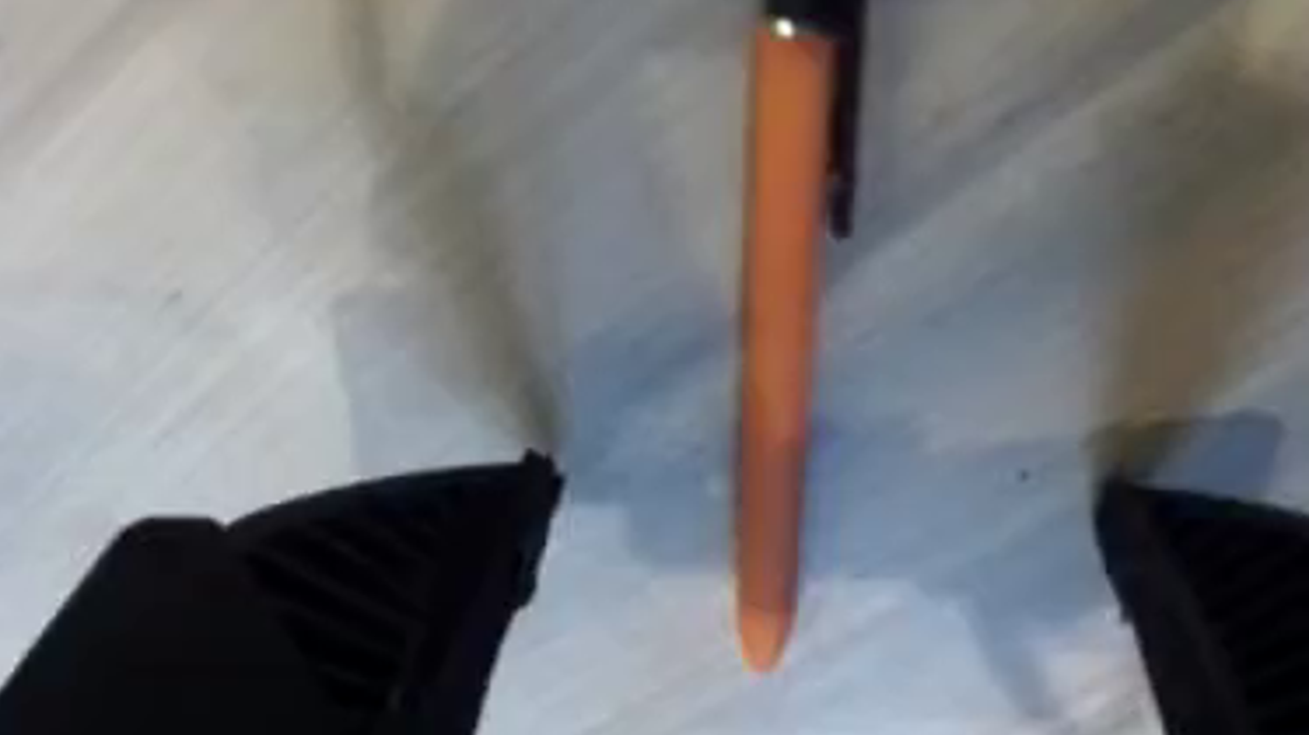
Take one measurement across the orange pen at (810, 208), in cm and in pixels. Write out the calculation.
Real span ≈ 1.6 cm
Opposite edges: (742, 205), (850, 211)
Span in the image = √((850 − 742)² + (211 − 205)²) = 108 px
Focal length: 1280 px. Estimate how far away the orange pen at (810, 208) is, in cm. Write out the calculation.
Depth = focal length × real span / span in the image = 1280 × 1.6 / 108 = 19.0 cm
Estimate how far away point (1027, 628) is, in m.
0.233
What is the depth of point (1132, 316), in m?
0.199
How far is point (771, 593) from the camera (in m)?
0.214
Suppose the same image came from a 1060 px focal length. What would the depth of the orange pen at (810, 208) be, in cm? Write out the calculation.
Depth = focal length × real span / span in the image = 1060 × 1.6 / 108 = 15.7 cm
